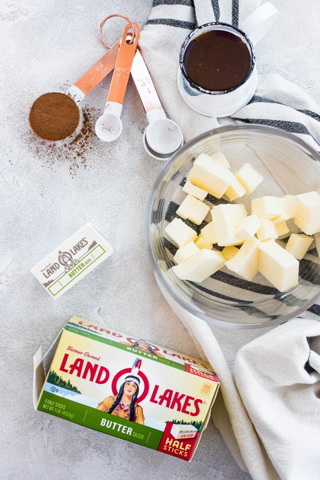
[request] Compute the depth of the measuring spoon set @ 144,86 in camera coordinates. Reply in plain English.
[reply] Approximately 16.3 inches.
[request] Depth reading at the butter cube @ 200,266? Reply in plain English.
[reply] About 14.5 inches from the camera.
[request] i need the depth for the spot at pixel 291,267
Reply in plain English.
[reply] 14.2 inches or so.
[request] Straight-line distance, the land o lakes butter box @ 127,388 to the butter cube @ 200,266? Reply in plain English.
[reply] roughly 4.0 inches
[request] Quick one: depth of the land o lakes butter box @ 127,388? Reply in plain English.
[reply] It's 14.1 inches away.
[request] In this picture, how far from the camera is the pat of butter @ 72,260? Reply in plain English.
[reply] About 15.3 inches from the camera.
